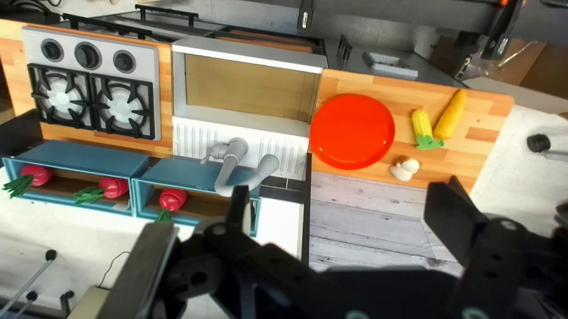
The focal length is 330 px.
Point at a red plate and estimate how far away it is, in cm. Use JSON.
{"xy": [352, 130], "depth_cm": 71.0}
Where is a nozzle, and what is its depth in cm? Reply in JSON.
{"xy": [267, 166], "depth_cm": 71.5}
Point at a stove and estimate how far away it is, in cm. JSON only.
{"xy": [91, 84], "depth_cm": 72.8}
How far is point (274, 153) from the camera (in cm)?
77.5
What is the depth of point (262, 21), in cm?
113.6
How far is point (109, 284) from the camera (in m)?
2.018
